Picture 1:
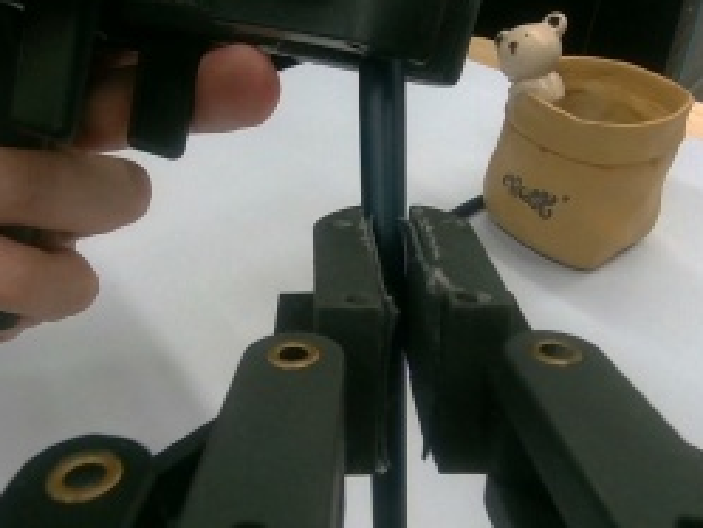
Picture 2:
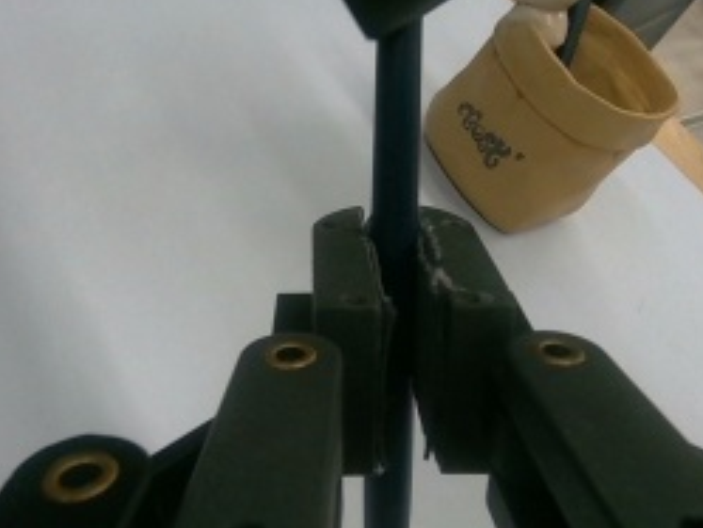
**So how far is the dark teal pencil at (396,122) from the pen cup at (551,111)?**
Best guess: 0.159 m.

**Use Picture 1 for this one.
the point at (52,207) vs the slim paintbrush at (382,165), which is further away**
The point at (52,207) is more distant.

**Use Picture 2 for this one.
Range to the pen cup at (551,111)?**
Looks like 0.234 m.

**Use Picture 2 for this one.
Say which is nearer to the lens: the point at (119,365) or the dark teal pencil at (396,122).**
Pretty sure it's the dark teal pencil at (396,122).

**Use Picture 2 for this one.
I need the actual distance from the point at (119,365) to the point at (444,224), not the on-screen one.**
Best guess: 0.118 m.

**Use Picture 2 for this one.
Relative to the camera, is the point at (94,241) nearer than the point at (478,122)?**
yes

